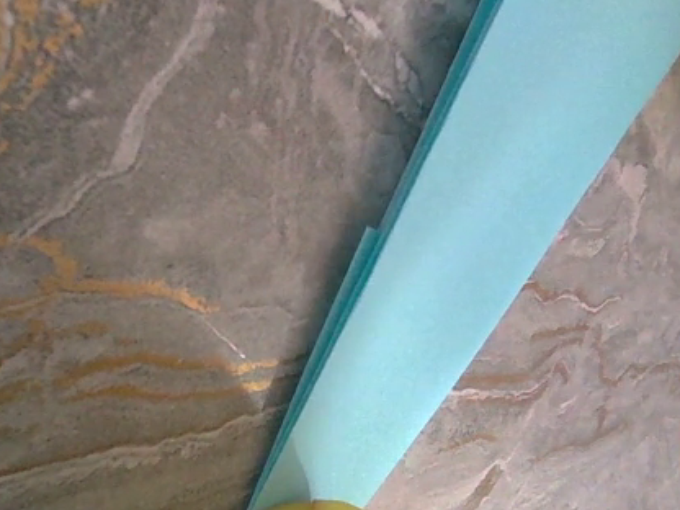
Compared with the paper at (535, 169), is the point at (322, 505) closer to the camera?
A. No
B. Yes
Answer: B
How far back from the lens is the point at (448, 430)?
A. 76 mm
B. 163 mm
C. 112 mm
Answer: C
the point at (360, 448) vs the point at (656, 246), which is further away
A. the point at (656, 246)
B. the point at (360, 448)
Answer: A
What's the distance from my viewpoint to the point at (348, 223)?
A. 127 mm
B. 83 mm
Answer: B
